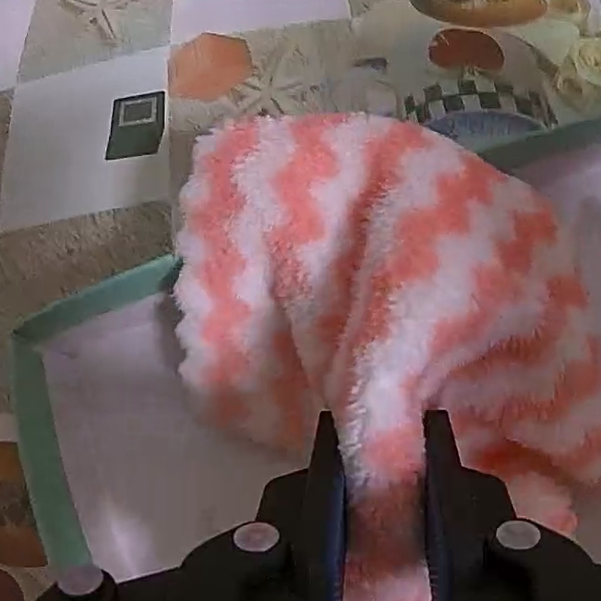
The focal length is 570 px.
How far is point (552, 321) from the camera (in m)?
0.115
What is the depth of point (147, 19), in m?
0.189
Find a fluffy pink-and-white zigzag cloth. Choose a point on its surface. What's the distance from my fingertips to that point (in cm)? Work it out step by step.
Where the fingertips would meet: at (374, 431), depth ~ 13.1 cm
Fluffy pink-and-white zigzag cloth: at (366, 271), depth ~ 10.8 cm
Ahead = object depth - fingertip depth = 10.8 - 13.1 = -2.3 cm
Right of the fingertips ~ -0.2 cm
Down from the fingertips ~ -3.7 cm
Straight-line distance = sqrt(ahead**2 + right**2 + down**2) = sqrt((-2.3)**2 + (-0.2)**2 + (-3.7)**2) = 4.4 cm
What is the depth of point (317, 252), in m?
0.115
